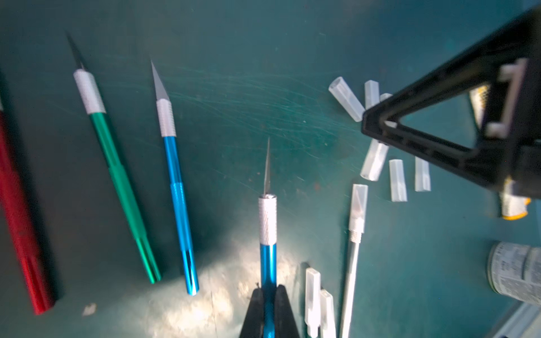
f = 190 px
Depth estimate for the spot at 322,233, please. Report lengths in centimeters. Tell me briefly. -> Estimated at 16cm.
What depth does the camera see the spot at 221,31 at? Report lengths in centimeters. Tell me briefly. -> Roughly 12cm from the viewpoint.
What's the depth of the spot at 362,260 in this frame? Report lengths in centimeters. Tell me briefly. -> 18cm or so.
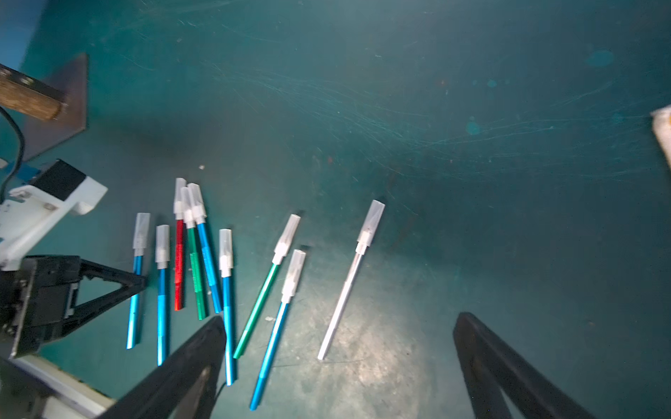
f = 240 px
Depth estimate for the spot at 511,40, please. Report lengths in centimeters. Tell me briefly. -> Estimated at 23cm.
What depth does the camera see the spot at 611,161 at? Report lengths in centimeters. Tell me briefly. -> Roughly 19cm from the viewpoint.
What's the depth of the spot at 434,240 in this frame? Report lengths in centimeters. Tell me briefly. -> 22cm or so.
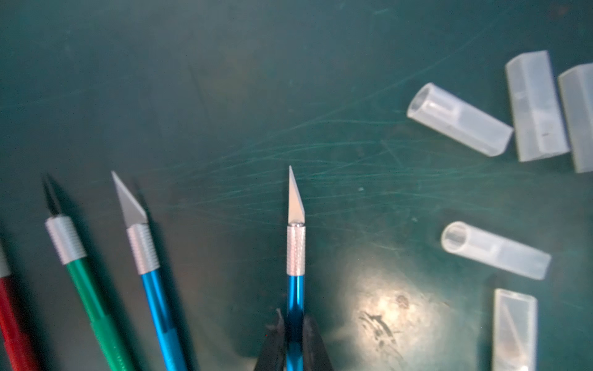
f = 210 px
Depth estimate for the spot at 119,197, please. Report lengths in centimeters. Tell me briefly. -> Estimated at 10cm.
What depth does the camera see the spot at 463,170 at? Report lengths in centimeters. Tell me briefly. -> Roughly 9cm from the viewpoint.
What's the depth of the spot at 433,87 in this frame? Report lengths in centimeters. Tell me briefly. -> 8cm or so.
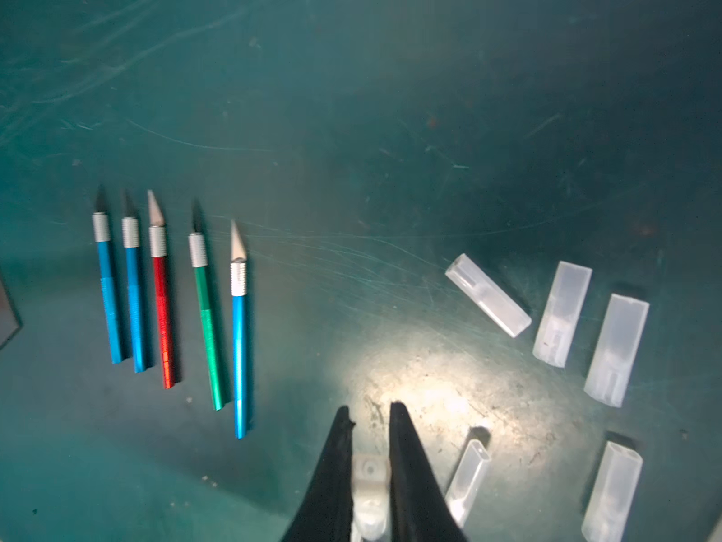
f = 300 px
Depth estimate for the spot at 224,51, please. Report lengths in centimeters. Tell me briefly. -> Estimated at 18cm.
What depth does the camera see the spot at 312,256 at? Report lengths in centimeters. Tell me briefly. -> Roughly 18cm from the viewpoint.
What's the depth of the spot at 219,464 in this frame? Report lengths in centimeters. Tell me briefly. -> 23cm or so.
